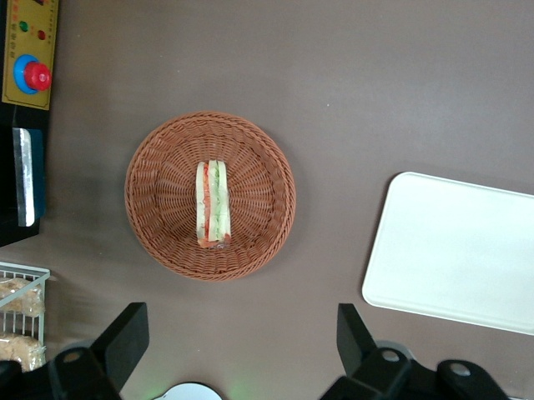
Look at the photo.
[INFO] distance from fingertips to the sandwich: 14.2 inches
